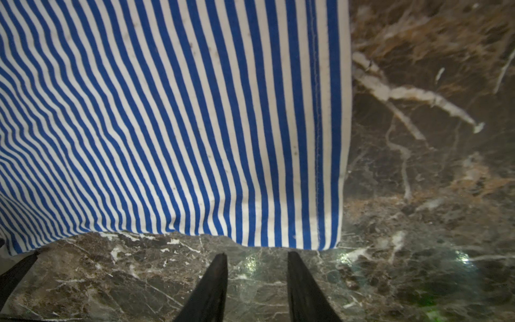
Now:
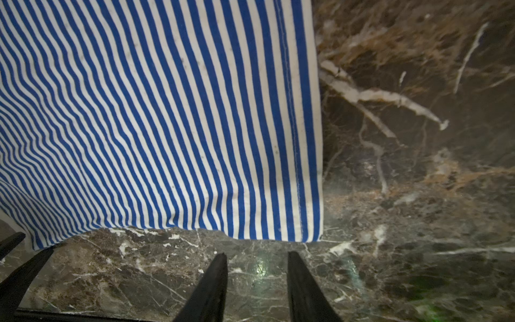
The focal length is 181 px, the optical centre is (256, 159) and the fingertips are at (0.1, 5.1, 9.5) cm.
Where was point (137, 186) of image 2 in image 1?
[133, 187]
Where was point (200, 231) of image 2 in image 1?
[203, 236]
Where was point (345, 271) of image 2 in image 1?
[357, 277]
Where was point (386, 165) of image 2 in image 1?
[412, 169]
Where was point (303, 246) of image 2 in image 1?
[315, 253]
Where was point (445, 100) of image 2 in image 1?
[483, 101]
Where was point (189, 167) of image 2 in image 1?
[194, 168]
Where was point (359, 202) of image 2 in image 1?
[379, 207]
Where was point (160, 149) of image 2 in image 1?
[160, 146]
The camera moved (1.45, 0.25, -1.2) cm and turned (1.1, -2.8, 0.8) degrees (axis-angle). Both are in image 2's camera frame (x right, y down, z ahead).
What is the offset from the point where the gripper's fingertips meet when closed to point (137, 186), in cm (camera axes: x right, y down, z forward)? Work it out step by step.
Match in image 1: (133, 187)
Lens distortion: small
With the camera's turn undone = (133, 187) rotated by (-1.1, 2.8, -0.8) degrees = (146, 191)
Shift in x = 146 − 137 = 9 px, too small to triangulate
Depth by eye ≈ 15.7 cm
Right of the camera ≈ -10.4 cm
Down from the camera ≈ 2.2 cm
From the fingertips = (right, down, depth) − fingertips = (-10.4, 2.2, 15.7) − (0.1, 5.1, 9.5) = (-10.5, -2.9, 6.2) cm
Between the fingers? no
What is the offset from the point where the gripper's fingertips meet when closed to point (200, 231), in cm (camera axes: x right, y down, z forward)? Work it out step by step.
Match in image 1: (203, 236)
Lens distortion: small
With the camera's turn undone = (203, 236) rotated by (-1.1, 2.8, -0.8) degrees = (213, 240)
Shift in x = 213 − 200 = 13 px
Pixels from centre = 213 − 256 = -43 px
Depth = (focal length × move right − pixels from centre × move ahead) ÷ shift = (181 × 1.45 − (-43) × (-1.2)) ÷ 13 = (262.45 − 51.6) ÷ 13 = 210.85 ÷ 13 = 16.2 cm
Right of the camera ≈ -5.0 cm
Down from the camera ≈ 6.0 cm
From the fingertips = (right, down, depth) − fingertips = (-5.0, 6.0, 16.2) − (0.1, 5.1, 9.5) = (-5.1, 0.9, 6.7) cm
Between the fingers? no
